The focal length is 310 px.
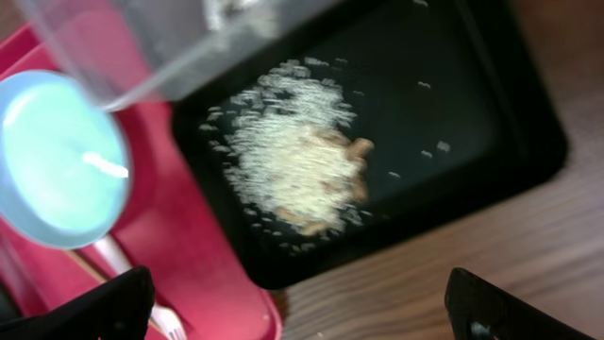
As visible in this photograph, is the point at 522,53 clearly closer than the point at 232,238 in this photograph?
Yes

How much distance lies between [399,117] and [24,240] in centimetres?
44.4

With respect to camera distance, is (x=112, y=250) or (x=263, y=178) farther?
(x=112, y=250)

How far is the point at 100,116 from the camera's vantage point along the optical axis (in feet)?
1.00

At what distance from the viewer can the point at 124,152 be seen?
29.2 cm

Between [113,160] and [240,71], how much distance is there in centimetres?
17.0

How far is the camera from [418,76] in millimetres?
253

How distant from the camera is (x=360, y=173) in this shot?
27.4cm

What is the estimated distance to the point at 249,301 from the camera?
1.049 feet

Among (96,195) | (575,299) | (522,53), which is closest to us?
(522,53)

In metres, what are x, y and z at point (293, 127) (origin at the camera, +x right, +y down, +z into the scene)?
(-0.005, -0.038, 0.276)

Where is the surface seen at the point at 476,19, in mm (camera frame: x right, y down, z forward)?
(137, -116, 235)

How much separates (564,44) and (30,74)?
1.560 ft

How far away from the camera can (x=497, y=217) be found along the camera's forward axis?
0.26 meters

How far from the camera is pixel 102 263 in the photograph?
346 millimetres

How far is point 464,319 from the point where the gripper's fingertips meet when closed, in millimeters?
48

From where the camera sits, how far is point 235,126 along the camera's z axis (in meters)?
0.29

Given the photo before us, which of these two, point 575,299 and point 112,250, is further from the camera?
point 112,250

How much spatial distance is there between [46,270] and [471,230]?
1.540 feet

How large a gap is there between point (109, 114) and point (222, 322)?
24.2 cm

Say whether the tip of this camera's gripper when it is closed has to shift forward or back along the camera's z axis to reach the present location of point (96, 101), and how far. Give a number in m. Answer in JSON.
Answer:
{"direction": "forward", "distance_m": 0.102}

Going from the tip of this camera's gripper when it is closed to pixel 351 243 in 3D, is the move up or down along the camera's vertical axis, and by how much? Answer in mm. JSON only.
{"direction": "down", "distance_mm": 33}

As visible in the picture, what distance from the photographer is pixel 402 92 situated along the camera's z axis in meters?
0.26

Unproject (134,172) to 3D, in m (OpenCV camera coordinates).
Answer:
(-0.171, 0.003, 0.317)

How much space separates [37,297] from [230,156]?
317 millimetres

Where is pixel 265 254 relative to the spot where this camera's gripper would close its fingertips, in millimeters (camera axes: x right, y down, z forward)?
(-33, 50, 208)

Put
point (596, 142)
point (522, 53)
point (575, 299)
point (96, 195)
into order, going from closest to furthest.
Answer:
point (522, 53) → point (596, 142) → point (575, 299) → point (96, 195)
